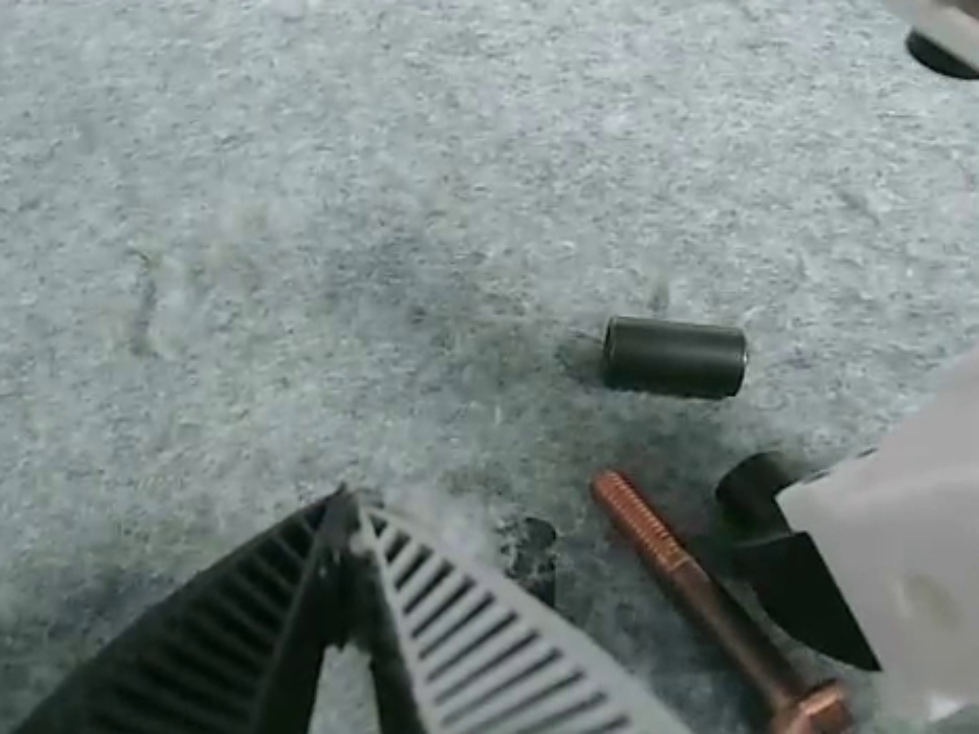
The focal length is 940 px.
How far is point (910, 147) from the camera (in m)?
0.312
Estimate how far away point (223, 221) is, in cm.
30.0
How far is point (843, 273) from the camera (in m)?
0.275
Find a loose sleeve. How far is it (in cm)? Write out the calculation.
Pixel: (673, 359)
Edges: (602, 351), (744, 366)
Size in the image = √((744 − 602)² + (366 − 351)²) = 143 px
Real size ≈ 3.5 cm
Depth = focal length × real size / size in the image = 940 × 3.5 / 143 = 23.0 cm
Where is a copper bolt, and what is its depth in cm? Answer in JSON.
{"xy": [713, 605], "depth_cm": 19.9}
